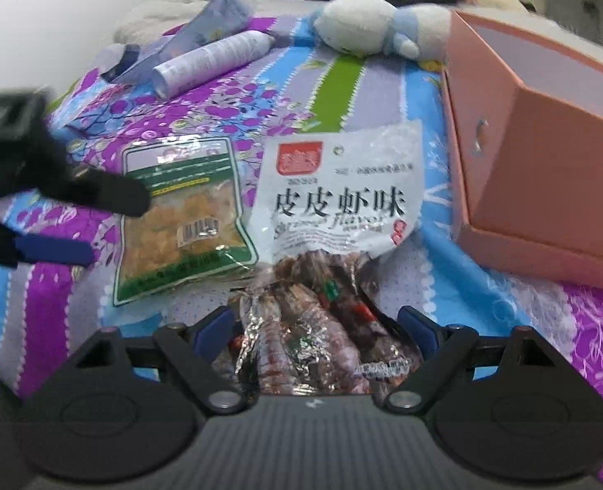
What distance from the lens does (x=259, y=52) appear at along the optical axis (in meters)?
0.447

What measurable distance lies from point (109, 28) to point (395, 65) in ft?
4.607

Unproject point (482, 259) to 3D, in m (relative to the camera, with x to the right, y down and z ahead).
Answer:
(0.113, 0.010, 0.169)

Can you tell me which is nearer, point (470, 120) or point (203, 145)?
point (470, 120)

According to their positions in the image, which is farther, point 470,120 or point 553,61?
point 553,61

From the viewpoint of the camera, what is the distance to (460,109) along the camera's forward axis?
217mm

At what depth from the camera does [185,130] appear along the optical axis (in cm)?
30.7

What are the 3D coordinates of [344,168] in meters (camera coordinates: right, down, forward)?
(0.028, -0.049, 0.193)

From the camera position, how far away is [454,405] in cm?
5.0

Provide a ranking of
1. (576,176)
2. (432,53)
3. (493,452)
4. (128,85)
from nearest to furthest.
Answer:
(493,452)
(576,176)
(432,53)
(128,85)

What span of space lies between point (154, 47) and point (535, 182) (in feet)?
2.009

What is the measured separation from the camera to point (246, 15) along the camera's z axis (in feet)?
1.442

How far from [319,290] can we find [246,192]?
11.5cm

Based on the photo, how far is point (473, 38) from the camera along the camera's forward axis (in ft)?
0.549

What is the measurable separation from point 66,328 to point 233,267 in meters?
0.137

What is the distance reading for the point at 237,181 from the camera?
9.01 inches

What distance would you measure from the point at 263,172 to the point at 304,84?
22.2 centimetres

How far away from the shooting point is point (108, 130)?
1.092 feet

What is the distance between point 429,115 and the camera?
11.59 inches

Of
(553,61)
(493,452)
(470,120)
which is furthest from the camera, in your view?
(553,61)

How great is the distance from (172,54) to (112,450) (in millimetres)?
502

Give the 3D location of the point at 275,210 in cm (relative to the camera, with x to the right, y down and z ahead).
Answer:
(-1.7, -2.2, 20.2)

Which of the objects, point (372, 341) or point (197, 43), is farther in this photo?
point (197, 43)
